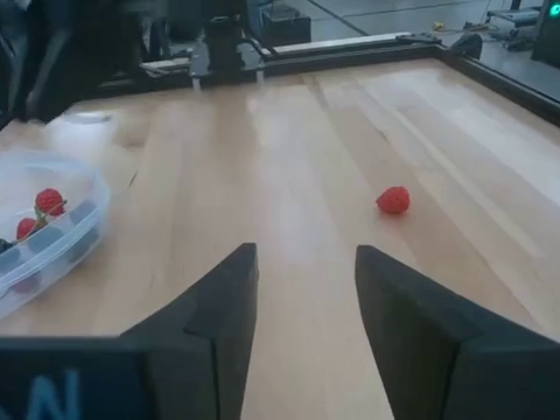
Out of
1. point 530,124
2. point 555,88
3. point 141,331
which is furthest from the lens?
point 555,88

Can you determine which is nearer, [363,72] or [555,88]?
[363,72]

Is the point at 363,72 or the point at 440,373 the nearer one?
the point at 440,373

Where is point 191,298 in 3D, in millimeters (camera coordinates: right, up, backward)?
(-17, -17, -74)

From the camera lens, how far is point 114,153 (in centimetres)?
47.6

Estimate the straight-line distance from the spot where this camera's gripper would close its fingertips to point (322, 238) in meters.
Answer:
0.222

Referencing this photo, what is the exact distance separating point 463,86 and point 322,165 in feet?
0.958

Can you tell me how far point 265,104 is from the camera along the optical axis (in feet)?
1.880

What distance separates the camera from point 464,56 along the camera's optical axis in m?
0.612

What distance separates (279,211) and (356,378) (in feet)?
0.587

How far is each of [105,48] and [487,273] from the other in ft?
1.020

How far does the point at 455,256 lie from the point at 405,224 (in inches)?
1.86

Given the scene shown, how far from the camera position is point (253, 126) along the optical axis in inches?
20.01

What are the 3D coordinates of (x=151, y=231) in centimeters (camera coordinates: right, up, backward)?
(-12.1, -2.0, -35.4)

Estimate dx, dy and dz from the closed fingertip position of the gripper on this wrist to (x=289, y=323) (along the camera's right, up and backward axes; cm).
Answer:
(-0.2, -5.6, -14.3)

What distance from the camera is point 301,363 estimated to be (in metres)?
0.226

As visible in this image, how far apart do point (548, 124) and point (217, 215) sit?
0.388m

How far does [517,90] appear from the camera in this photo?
485mm

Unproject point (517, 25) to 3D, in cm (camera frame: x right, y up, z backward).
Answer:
(201.2, 156.9, -325.4)

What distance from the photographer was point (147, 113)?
577 mm

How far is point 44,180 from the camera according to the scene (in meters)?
0.382

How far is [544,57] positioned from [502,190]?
3.286 m

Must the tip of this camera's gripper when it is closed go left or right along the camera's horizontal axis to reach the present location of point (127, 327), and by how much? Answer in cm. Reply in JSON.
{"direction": "left", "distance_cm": 11.2}

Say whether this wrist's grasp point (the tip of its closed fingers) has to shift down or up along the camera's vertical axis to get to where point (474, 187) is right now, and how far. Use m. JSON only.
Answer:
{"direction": "up", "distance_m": 0.040}

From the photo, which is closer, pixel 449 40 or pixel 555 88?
pixel 449 40

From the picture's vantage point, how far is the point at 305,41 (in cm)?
238.4

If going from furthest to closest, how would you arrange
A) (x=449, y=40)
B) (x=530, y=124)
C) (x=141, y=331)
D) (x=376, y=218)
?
(x=449, y=40) → (x=530, y=124) → (x=376, y=218) → (x=141, y=331)
